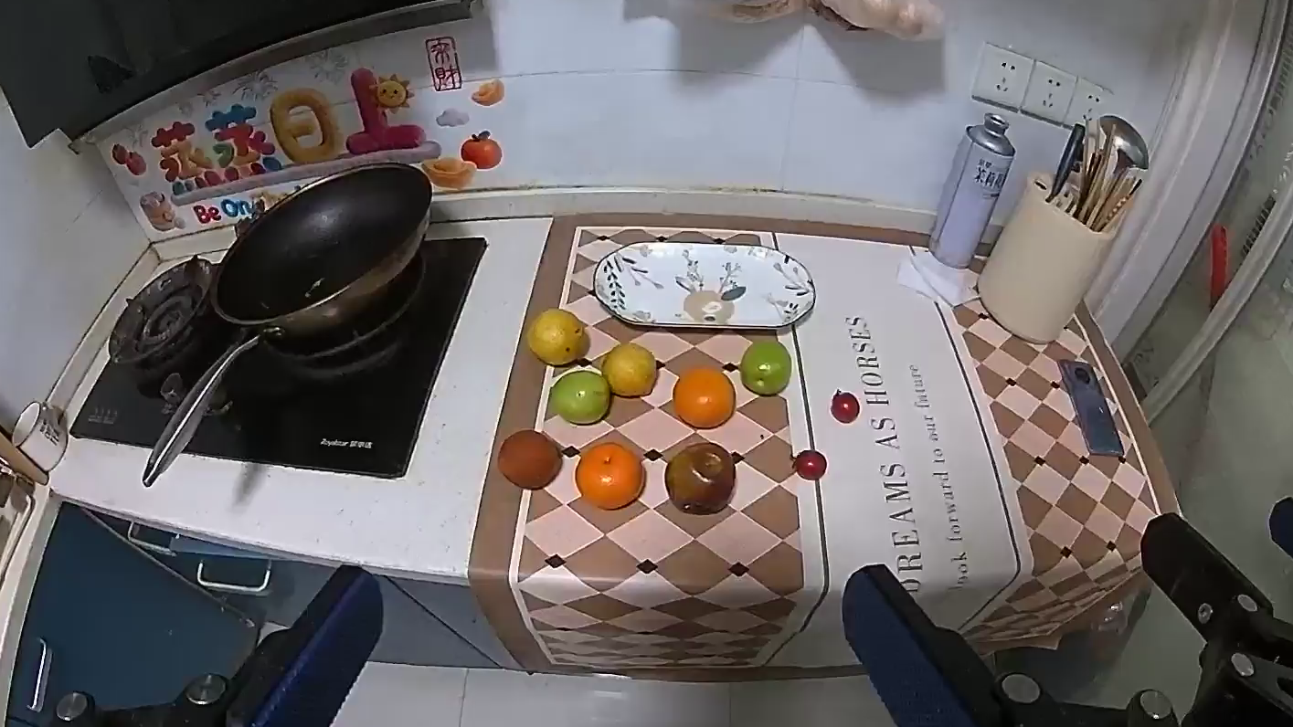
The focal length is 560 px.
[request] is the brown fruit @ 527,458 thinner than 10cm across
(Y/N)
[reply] Y
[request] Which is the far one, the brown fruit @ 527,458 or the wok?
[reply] wok
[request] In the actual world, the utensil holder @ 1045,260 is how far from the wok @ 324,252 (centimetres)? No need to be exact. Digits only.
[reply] 98
